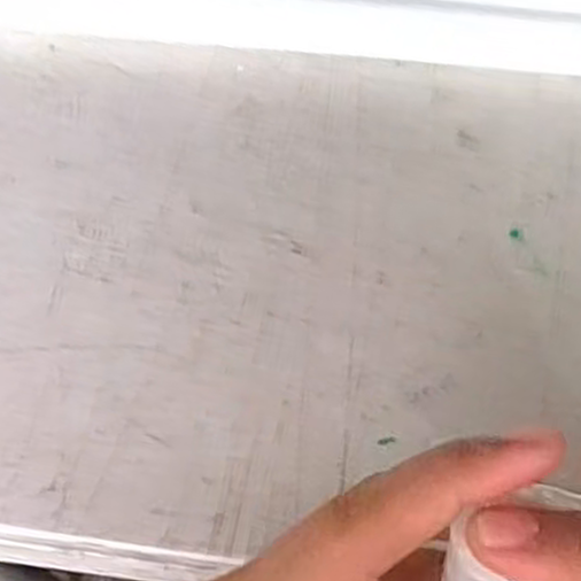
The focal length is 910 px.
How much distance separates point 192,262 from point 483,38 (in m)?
0.197

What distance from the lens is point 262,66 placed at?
0.481m

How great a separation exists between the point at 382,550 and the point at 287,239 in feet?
0.896

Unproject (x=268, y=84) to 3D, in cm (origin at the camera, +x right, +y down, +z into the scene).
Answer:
(-1.1, -10.6, 47.4)

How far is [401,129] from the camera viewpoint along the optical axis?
17.98 inches

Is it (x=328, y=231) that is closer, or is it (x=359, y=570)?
(x=359, y=570)

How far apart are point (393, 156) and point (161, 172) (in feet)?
0.370

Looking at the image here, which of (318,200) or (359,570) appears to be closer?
(359,570)

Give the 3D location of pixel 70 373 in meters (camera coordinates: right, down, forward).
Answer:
(-0.093, 0.036, 0.403)

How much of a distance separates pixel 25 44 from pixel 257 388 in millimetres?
224

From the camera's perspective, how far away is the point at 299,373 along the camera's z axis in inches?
15.56

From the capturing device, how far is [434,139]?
0.453 meters

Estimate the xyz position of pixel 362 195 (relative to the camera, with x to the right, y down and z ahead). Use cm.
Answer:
(3.5, -4.6, 43.9)

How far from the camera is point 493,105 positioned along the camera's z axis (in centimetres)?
46.1

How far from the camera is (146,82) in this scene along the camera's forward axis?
1.561 feet

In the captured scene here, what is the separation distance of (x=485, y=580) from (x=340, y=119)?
330 millimetres

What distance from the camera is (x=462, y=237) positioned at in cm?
42.6

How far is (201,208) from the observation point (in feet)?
1.438

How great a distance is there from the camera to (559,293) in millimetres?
410

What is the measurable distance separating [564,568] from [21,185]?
353 millimetres
